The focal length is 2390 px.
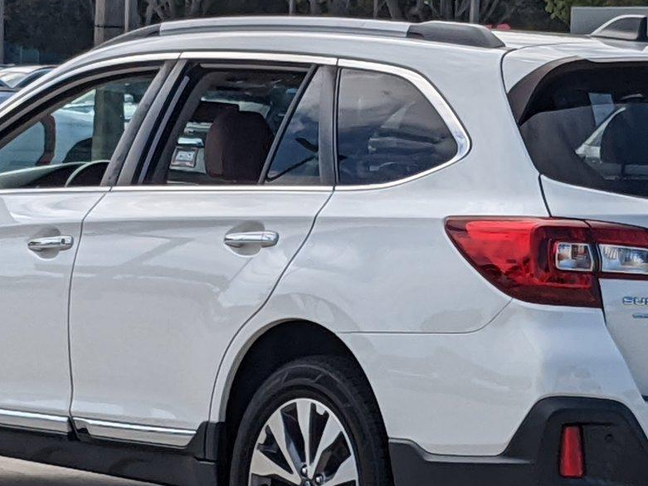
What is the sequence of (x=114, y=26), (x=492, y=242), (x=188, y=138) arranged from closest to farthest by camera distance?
(x=492, y=242)
(x=188, y=138)
(x=114, y=26)

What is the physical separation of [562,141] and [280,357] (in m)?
1.07

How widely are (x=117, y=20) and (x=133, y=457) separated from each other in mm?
13178

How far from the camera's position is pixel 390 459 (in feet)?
21.0

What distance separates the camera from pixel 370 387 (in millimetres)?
6532

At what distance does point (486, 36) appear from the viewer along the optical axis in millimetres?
6789

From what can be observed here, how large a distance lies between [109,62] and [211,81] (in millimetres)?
497

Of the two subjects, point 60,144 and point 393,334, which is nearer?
point 393,334

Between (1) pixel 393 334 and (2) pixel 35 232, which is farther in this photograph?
(2) pixel 35 232

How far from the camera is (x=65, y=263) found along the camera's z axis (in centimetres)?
750

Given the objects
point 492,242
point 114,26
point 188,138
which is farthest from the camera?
point 114,26

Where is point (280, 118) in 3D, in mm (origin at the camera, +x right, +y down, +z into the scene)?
(-129, -373, 7183)

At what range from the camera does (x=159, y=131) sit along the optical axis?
7.49m

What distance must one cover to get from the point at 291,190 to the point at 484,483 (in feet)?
3.78

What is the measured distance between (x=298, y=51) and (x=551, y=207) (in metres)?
1.26

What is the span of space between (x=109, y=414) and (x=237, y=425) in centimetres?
52

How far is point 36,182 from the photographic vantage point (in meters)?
8.01

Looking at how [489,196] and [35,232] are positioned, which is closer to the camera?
[489,196]

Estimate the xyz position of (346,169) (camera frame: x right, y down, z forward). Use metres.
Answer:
(0.06, -0.21, 6.83)

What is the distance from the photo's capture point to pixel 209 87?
24.5ft

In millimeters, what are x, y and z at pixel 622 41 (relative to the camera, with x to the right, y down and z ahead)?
(885, -596, 7103)

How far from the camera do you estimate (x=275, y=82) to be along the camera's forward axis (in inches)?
286

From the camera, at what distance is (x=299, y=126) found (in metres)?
7.08
